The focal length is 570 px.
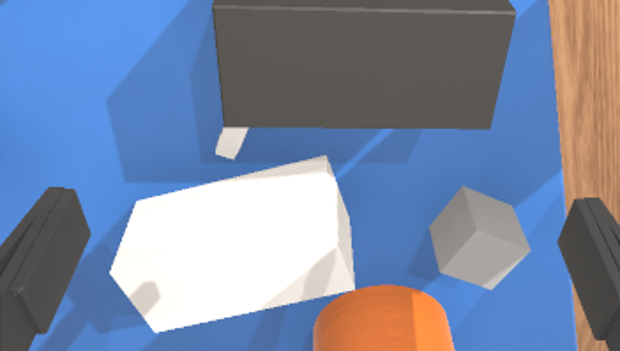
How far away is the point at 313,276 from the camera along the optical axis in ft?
0.924

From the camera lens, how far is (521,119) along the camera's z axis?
0.285 m

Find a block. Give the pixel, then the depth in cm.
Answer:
(237, 246), 26.9 cm

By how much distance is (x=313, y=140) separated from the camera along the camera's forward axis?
294 millimetres

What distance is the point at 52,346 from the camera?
15.83 inches

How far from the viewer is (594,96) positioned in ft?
3.333

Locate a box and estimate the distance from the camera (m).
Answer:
[359,41], 0.192 m
